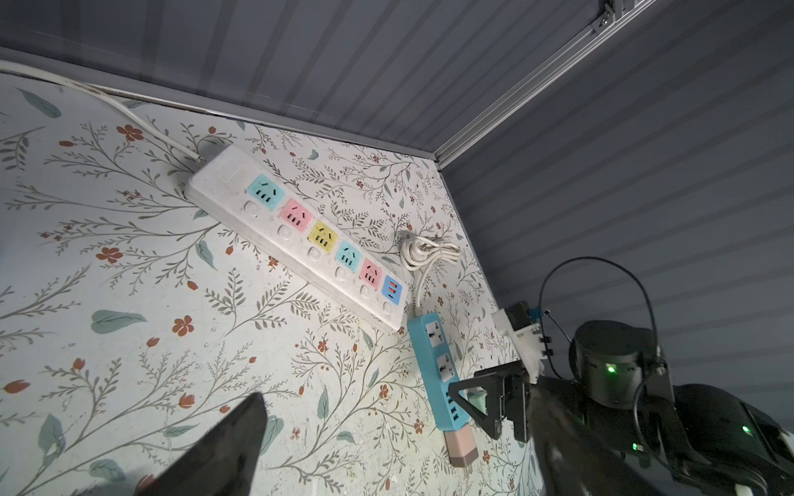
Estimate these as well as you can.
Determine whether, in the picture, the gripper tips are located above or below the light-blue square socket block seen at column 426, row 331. Below
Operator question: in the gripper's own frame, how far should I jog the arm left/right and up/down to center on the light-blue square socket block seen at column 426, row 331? Right by 4.9 centimetres; down by 21.7 centimetres
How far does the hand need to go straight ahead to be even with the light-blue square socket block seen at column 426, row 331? Approximately 27.3 centimetres
